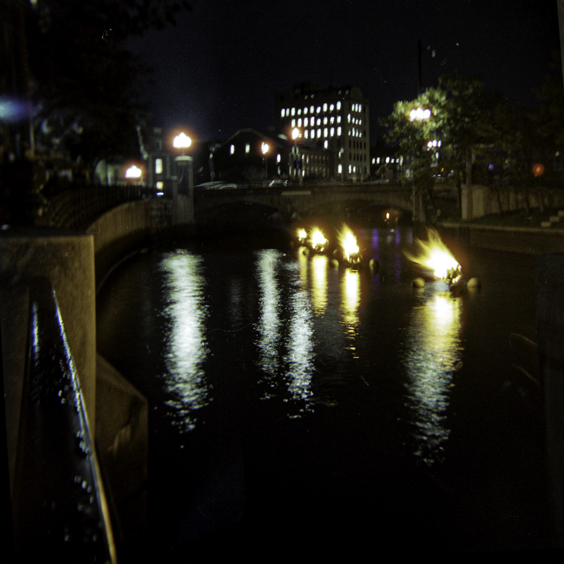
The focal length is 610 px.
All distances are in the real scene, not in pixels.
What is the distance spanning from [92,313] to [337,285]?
13.8 meters

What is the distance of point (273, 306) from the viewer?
45.5ft

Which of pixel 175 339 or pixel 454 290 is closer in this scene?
pixel 175 339

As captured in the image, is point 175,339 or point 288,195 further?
point 288,195

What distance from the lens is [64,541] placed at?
2184 millimetres

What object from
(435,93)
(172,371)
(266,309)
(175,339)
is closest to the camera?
(172,371)

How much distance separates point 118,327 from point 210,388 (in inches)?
178

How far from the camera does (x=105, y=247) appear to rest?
21.2m

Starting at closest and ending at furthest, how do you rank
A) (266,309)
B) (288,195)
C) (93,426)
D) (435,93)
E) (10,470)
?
1. (10,470)
2. (93,426)
3. (266,309)
4. (435,93)
5. (288,195)

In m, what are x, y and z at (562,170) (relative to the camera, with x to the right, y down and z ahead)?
(19.64, -7.85, 42.47)

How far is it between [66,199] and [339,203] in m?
54.3

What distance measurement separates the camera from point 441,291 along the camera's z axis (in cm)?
1564

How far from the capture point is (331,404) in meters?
6.87

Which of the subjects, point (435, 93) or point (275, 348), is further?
point (435, 93)

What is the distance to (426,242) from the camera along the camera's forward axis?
35.3 metres

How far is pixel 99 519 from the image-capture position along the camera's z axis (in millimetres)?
2211

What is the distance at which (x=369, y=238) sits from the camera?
41031 mm

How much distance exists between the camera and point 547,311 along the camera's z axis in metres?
3.10

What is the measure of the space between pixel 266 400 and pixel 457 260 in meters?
18.2

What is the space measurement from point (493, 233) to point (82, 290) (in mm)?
30592

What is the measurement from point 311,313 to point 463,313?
10.3ft

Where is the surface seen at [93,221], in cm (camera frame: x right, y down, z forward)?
(-565, -180, 1817)

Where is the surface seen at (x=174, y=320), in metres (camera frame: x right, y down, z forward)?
(-2.15, 0.77, 12.12)
